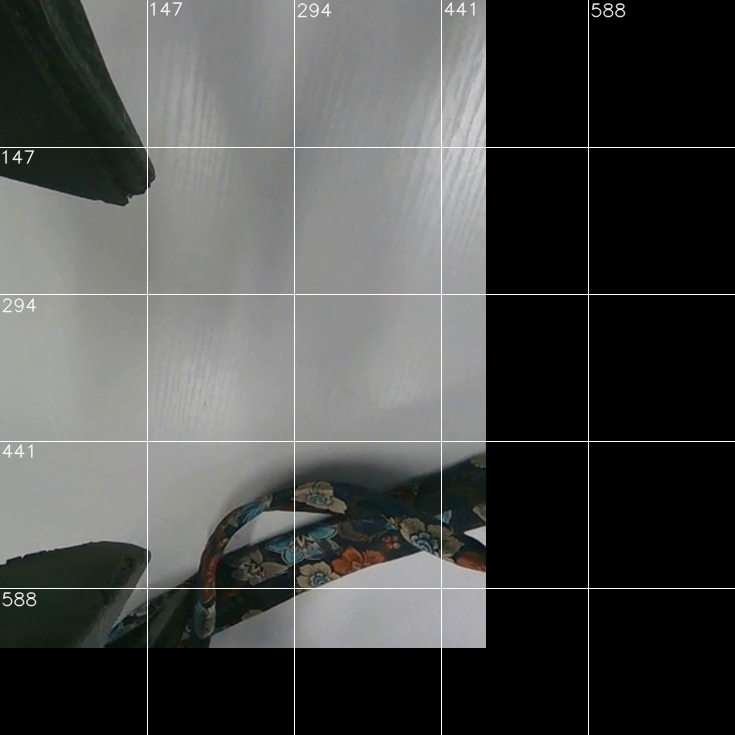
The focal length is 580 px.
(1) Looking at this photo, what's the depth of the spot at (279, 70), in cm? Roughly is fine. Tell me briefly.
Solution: It's about 20 centimetres away.
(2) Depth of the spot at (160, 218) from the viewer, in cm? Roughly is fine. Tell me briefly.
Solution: Somewhere near 23 centimetres.
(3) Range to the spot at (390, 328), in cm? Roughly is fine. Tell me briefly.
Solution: Roughly 22 centimetres from the viewpoint.
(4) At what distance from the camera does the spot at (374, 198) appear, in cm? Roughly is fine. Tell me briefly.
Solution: Somewhere near 20 centimetres.
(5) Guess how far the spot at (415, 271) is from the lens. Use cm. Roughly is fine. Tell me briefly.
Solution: 21 centimetres or so.
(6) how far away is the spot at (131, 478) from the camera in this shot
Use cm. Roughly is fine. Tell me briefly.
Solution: 29 centimetres, roughly.
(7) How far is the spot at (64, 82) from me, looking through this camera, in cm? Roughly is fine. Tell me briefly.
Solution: I'd say 10 centimetres.
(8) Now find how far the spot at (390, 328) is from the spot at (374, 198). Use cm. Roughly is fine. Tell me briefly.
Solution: Somewhere around 5 centimetres.
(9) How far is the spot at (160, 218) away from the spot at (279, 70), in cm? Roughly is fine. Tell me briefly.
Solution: Estimated: 7 centimetres.
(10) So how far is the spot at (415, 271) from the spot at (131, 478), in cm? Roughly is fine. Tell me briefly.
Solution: Around 18 centimetres, point to point.
